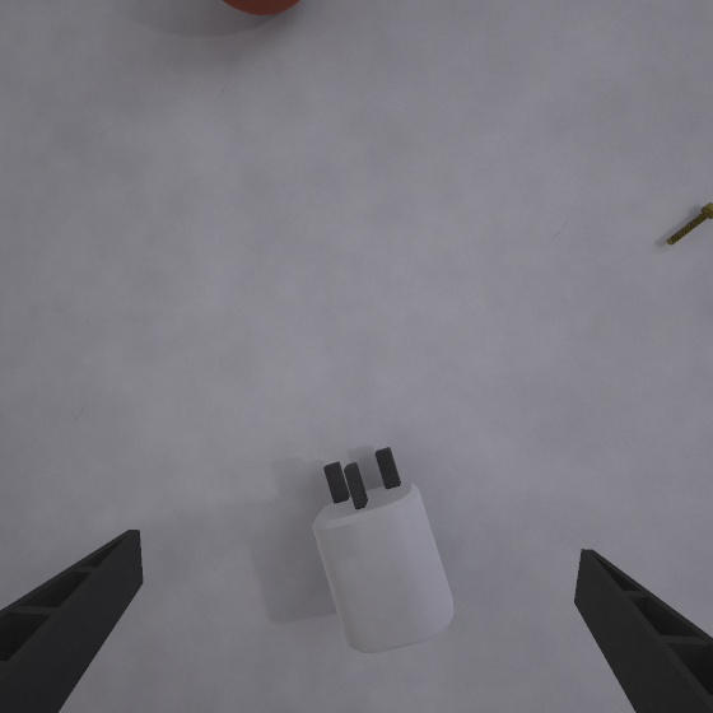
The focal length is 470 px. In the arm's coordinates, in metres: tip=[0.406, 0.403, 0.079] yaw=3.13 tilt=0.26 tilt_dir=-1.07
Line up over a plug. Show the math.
Plug: pixel (381, 560)
Going straight down, the gripper lands at: (386, 482)
Offset right in the image ≈ 0.001 m
Offset up in the image ≈ -0.020 m
Image right, in the arm's axes = (cos(yaw), sin(yaw)) = (cos(3.13), sin(3.13)) = (-1.000, 0.012)
Image up, in the arm's axes = (-sin(yaw), cos(yaw)) = (-0.012, -1.000)
Move = offset right * image right + offset up * image up = 0.001 * (-1.000, 0.012) + (-0.020) * (-0.012, -1.000) = (-0.001, 0.020) m
Goal = tip + move = (0.406, 0.403) + (-0.001, 0.020) = (0.405, 0.423) m
Distance to move = sqrt((-0.001)^2 + 0.020^2) = 0.02002 m
Lined up already (within 0.02 m)? 0.02002 >= 0.02, so no
